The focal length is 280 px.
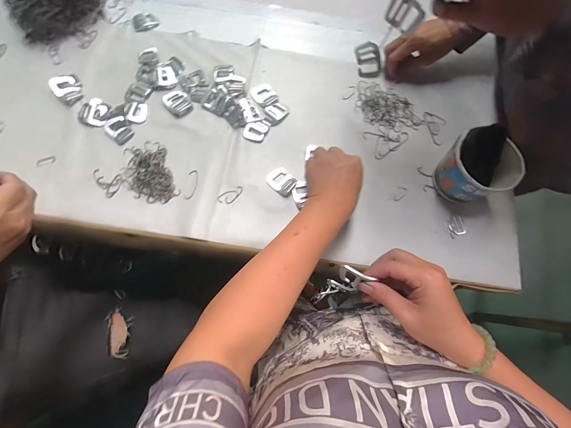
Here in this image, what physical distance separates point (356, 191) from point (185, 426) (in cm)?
28.9

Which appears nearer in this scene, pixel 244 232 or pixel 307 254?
pixel 307 254

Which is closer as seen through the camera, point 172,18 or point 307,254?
point 307,254

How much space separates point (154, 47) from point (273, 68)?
222 millimetres

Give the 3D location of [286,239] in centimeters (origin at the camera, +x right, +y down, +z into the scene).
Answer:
(0.1, 3.0, 31.9)

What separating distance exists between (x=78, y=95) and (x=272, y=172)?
0.358 metres

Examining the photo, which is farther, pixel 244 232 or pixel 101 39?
pixel 101 39

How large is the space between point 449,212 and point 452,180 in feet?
0.189

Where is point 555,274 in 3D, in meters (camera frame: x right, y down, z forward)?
(1.048, 0.233, 1.068)

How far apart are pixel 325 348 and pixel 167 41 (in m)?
0.575

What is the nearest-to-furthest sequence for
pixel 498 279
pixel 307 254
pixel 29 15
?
1. pixel 307 254
2. pixel 498 279
3. pixel 29 15

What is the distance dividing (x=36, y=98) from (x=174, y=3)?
0.303 meters

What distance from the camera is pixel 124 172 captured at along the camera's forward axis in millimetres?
436

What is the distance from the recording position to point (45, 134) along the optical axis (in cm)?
45.1

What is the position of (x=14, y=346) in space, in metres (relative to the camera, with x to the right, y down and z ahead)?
(-0.423, 0.207, 0.430)

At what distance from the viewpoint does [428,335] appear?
26.7 centimetres

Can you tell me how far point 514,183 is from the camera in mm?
374

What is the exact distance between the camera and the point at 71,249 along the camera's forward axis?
0.541 m

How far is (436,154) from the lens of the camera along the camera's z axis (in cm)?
45.9

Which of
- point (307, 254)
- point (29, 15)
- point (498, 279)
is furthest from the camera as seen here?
point (29, 15)

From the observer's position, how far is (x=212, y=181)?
437 mm

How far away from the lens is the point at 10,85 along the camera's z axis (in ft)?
1.547

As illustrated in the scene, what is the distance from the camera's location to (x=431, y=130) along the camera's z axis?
1.535 ft
